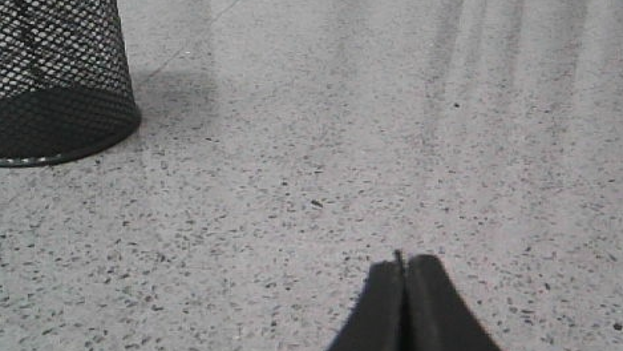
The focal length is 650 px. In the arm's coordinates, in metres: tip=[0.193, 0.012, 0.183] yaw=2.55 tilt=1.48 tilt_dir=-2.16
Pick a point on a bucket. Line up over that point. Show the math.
Bucket: at (44, 39)
Where the gripper would land: below the image
Error right in the image ≈ -0.148 m
Error up in the image ≈ 0.169 m
Image right, in the arm's axes = (cos(yaw), sin(yaw)) = (cos(2.55), sin(2.55)) = (-0.830, 0.558)
Image up, in the arm's axes = (-sin(yaw), cos(yaw)) = (-0.558, -0.830)
Move = error right × image right + error up × image up = -0.148 × (-0.830, 0.558) + 0.169 × (-0.558, -0.830) = (0.029, -0.223) m
New position = tip + move = (0.193, 0.012) + (0.029, -0.223) = (0.222, -0.211) m
Length of the move = √(0.029² + (-0.223)²) = 0.225 m
Lined up already (within 0.02 m)? 0.225 ≥ 0.02, so no
